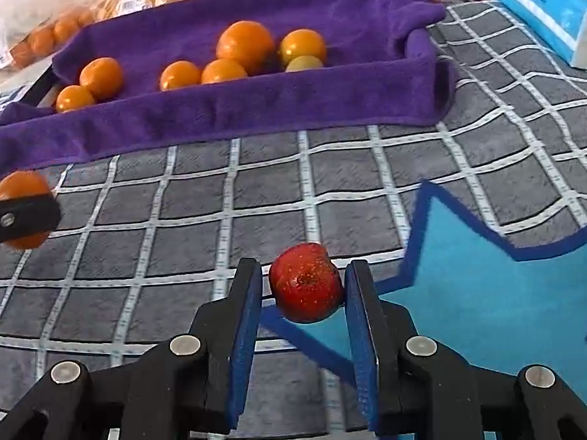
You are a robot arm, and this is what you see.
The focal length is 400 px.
1. If the blue star and the small red fruit @ (308, 290) were packed in a box in reverse order from how the photo shows them, which side would the blue star be on, left or right?
(A) left
(B) right
(A)
2. If the blue star were pushed straight toward the small red fruit @ (308, 290), which way would it move from the camera's view, left or right?
(A) left
(B) right
(A)
